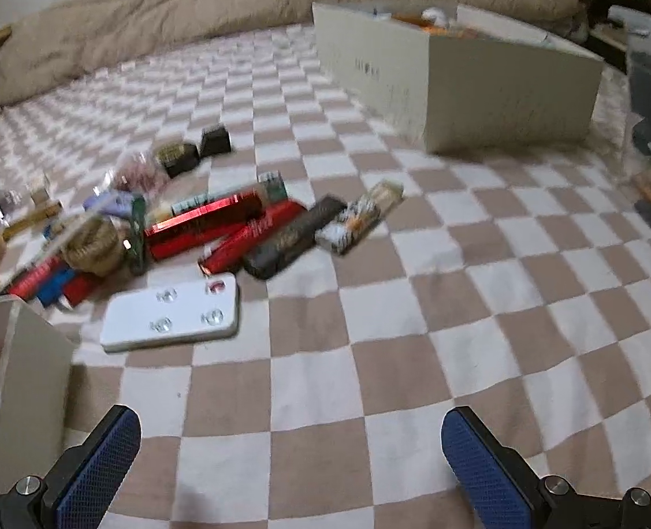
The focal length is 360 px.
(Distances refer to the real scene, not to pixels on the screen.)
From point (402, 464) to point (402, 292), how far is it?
0.305 feet

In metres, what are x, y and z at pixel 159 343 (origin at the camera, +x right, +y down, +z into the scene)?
(-0.087, 0.040, 0.170)

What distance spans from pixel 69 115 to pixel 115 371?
2.141 feet

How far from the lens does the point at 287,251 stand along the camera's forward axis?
0.687ft

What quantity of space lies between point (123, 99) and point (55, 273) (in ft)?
1.536

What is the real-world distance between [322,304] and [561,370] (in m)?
0.131

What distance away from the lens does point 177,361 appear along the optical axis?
16.3cm

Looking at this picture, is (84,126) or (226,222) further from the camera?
(84,126)

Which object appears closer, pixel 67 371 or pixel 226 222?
pixel 67 371

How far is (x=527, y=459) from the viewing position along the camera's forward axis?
0.371ft

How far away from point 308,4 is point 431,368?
96.1cm

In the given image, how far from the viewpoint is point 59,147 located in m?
0.428

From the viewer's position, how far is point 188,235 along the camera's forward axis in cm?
22.4

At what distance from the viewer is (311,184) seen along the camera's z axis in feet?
0.886

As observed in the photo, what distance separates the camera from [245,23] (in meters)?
0.782

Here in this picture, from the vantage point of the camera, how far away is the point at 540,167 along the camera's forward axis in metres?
0.289

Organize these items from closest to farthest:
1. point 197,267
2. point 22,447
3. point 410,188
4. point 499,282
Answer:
1. point 22,447
2. point 499,282
3. point 197,267
4. point 410,188

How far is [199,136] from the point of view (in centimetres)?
35.6

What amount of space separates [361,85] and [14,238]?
1.389ft

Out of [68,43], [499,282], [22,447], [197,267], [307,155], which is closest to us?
[22,447]

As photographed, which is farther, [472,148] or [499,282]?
[472,148]

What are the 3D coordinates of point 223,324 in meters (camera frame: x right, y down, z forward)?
(-0.051, 0.030, 0.173)

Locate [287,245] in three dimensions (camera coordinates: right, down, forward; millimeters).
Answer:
(-22, -12, 211)
